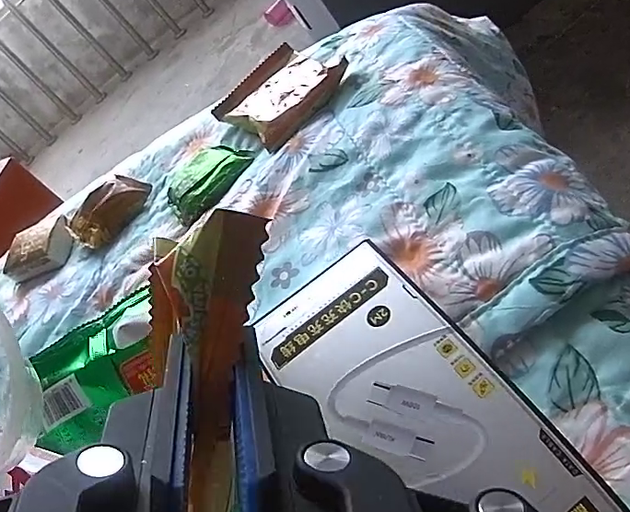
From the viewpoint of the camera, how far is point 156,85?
2.034 m

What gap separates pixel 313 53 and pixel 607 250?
0.321 meters

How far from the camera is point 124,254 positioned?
1.433 ft

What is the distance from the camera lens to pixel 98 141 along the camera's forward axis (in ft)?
6.587

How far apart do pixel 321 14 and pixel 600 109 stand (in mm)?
566

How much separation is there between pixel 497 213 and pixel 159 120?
1702 mm

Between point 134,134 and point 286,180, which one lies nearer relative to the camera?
point 286,180

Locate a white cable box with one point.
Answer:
(444, 389)

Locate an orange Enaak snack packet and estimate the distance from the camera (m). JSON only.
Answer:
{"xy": [214, 306], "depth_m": 0.108}

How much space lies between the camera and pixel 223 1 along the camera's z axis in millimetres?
2194

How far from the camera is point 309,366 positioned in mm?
258

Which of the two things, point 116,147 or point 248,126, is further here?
point 116,147

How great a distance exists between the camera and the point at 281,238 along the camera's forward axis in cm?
35.6

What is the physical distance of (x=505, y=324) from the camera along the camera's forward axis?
0.251m

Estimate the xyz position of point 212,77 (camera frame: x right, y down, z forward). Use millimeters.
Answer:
(-331, -591, 1795)

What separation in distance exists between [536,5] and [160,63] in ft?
5.026

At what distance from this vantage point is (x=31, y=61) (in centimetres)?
206.9

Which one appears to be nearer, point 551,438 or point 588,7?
point 551,438

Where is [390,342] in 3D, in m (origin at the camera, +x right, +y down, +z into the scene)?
(0.034, 0.038, 0.248)
